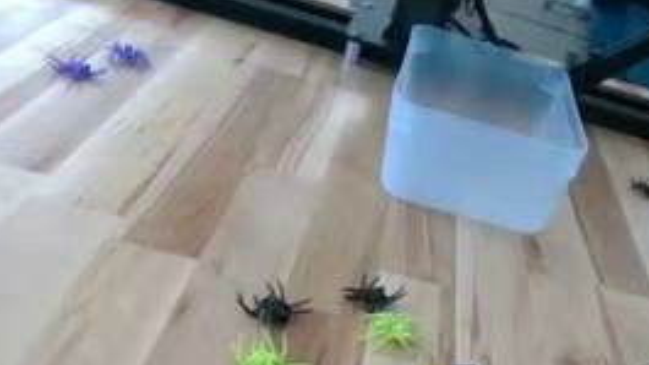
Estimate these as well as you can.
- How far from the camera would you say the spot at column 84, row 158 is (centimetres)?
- 48.6 centimetres.
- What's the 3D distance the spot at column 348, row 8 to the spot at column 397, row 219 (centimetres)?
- 36.8 centimetres.
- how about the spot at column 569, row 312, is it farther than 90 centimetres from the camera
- No.
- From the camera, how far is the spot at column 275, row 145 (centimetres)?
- 55.3 centimetres.
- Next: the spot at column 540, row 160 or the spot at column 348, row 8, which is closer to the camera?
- The spot at column 540, row 160.
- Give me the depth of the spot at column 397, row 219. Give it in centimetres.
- 49.6 centimetres.
